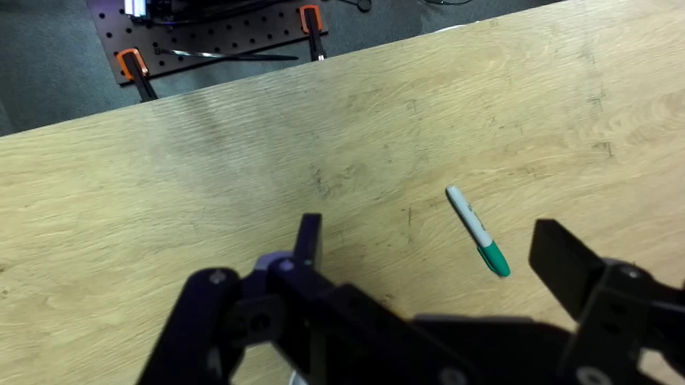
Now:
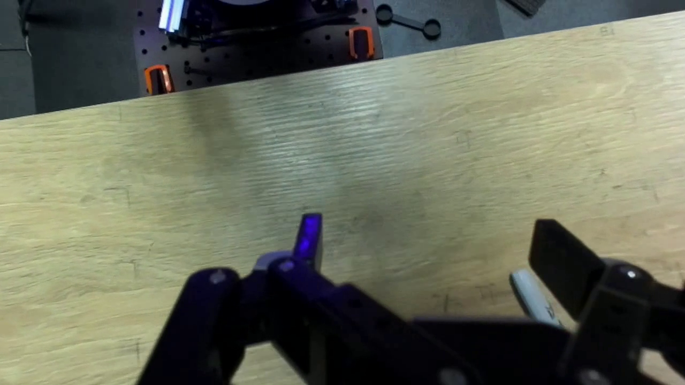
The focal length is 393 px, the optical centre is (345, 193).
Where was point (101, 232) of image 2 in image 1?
[162, 205]
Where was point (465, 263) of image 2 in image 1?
[419, 187]
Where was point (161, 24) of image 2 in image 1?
[127, 10]
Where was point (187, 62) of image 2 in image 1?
[155, 43]
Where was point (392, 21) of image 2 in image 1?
out of view
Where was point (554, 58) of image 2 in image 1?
[463, 44]
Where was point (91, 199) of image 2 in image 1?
[147, 181]
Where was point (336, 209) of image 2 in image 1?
[335, 164]
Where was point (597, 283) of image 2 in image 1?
on the gripper
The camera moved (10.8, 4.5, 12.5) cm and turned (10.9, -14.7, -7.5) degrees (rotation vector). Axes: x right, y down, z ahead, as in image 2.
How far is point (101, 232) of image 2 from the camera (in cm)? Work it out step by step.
Match in image 1: (162, 205)
Lens distortion: small
Without the rotation = (162, 205) rotated by (-10.9, 14.7, 7.5) degrees = (267, 261)
Shift in x = 267 - 101 = 166 px
Pixels from centre = 267 - 345 = -78 px
Depth = (focal length * move right - pixels from centre * move ahead) / shift = (393 * 10.8 - (-78) * 12.5) / 166 = (4244.4 - (-975)) / 166 = 5219.4 / 166 = 31.4 cm
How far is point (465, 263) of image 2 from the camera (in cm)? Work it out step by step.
Match in image 1: (419, 187)
Lens distortion: small
Without the rotation = (419, 187) rotated by (-10.9, 14.7, 7.5) degrees = (529, 284)
Shift in x = 529 - 465 = 64 px
Pixels from centre = 529 - 345 = 184 px
Depth = (focal length * move right - pixels from centre * move ahead) / shift = (393 * 10.8 - 184 * 12.5) / 64 = (4244.4 - 2300) / 64 = 1944.4 / 64 = 30.4 cm
